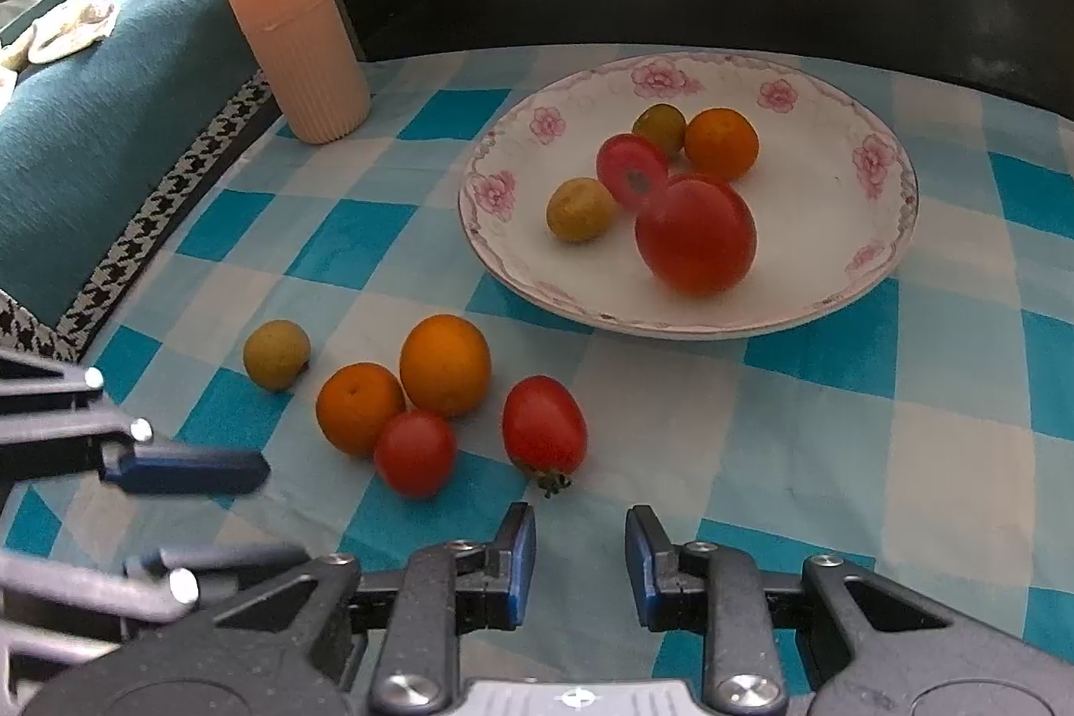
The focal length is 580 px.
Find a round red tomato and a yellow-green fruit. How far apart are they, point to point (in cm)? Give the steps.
Round red tomato: at (696, 229), depth ≈ 18.0 cm
Yellow-green fruit: at (278, 348), depth ≈ 21.0 cm
Offset across the image ≈ 16.2 cm
Depth offset = 21.0 - 18.0 = 3.0 cm
Distance = sqrt(offset across the image^2 + depth offset^2) = sqrt(16.2^2 + 3.0^2) = 16.5 cm
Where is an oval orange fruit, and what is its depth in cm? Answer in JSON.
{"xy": [360, 397], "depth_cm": 18.6}
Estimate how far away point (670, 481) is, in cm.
17.7
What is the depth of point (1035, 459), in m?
0.15
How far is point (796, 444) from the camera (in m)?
0.17
